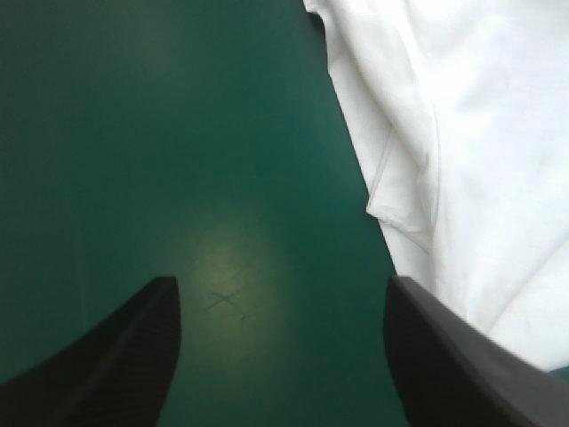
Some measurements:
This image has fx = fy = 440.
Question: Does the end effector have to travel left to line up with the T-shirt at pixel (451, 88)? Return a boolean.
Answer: false

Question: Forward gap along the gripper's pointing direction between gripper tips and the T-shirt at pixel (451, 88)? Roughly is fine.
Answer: 6 in

